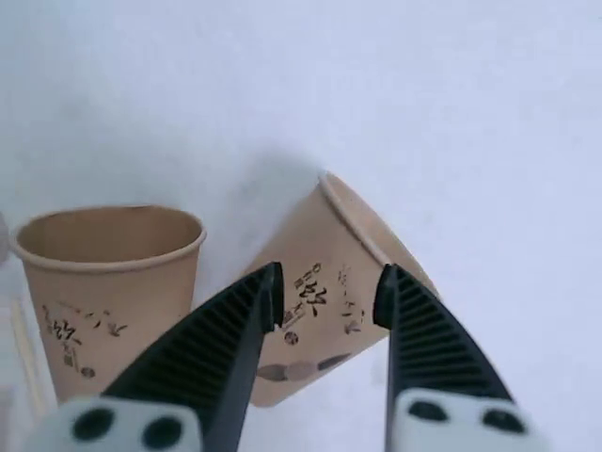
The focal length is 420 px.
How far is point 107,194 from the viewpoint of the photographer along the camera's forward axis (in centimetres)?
21.8

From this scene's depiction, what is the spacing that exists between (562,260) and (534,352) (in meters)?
0.052

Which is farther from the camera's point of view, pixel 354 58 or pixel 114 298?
pixel 354 58

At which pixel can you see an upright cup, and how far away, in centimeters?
(109, 282), 15.6 centimeters

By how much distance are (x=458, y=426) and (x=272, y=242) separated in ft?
0.488

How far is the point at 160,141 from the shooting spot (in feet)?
0.702

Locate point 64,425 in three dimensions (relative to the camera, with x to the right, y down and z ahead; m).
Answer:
(-0.041, 0.033, 0.071)

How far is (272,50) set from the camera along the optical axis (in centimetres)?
20.7

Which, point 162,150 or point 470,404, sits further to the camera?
point 162,150

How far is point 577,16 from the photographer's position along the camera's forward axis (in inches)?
7.96

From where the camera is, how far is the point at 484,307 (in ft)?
0.739

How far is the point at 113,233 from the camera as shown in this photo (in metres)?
0.210

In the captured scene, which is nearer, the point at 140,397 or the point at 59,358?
the point at 140,397

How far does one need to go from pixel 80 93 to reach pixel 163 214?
0.236ft

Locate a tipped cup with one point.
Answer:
[343, 239]

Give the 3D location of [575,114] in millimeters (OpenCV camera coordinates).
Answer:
(130, -55, 209)

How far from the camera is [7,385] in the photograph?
0.233 m

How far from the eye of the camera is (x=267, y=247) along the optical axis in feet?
0.704
